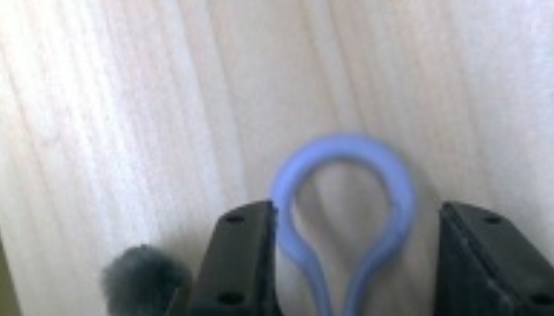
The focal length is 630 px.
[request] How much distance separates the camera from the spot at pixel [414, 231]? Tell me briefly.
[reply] The estimated depth of the spot at pixel [414, 231] from the camera is 11.9 centimetres.
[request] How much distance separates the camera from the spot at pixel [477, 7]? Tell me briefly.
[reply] The estimated depth of the spot at pixel [477, 7] from the camera is 11.5 centimetres.
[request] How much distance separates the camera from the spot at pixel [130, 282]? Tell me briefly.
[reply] The estimated depth of the spot at pixel [130, 282] from the camera is 12.8 centimetres.
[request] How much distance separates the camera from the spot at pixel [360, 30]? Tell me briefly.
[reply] The estimated depth of the spot at pixel [360, 30] from the camera is 12.1 centimetres.
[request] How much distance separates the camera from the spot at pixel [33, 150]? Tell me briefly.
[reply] The estimated depth of the spot at pixel [33, 150] from the camera is 14.2 centimetres.
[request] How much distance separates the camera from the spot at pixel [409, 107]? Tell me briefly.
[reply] The estimated depth of the spot at pixel [409, 107] from the camera is 11.8 centimetres.
